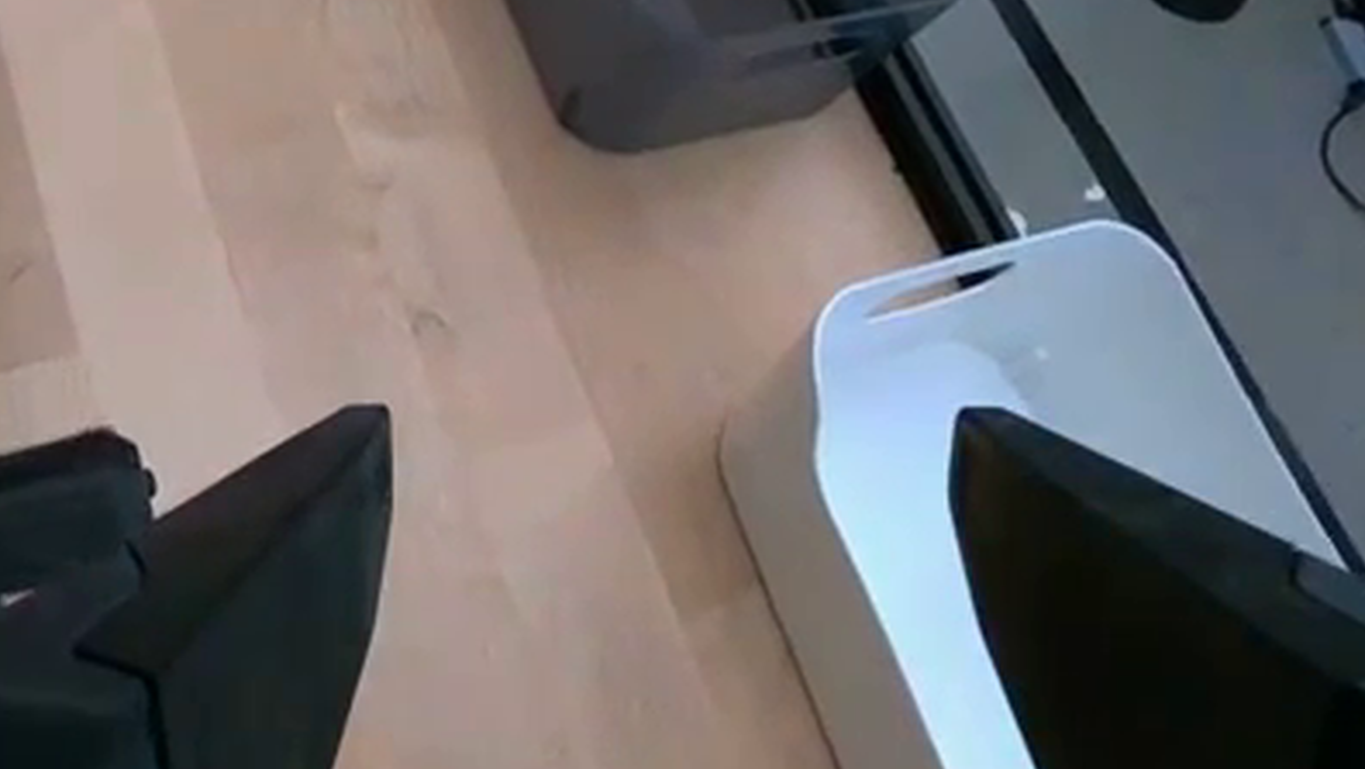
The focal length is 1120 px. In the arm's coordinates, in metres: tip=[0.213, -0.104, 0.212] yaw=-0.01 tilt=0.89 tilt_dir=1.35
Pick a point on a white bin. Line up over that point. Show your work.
White bin: pixel (1132, 356)
Going straight down, the gripper lands at: (393, 708)
Error right in the picture ≈ 0.216 m
Error up in the picture ≈ 0.104 m
Picture right, in the arm's axes = (cos(yaw), sin(yaw)) = (cos(-0.01), sin(-0.01)) = (1.000, -0.010)
Picture up, in the arm's axes = (-sin(yaw), cos(yaw)) = (0.010, 1.000)
Move = error right * picture right + error up * picture up = 0.216 * (1.000, -0.010) + 0.104 * (0.010, 1.000) = (0.217, 0.102) m
Goal = tip + move = (0.213, -0.104) + (0.217, 0.102) = (0.430, -0.002) m
Length of the move = sqrt(0.217^2 + 0.102^2) = 0.240 m
Lined up to begin with (within 0.02 m)? 0.240 >= 0.02, so no
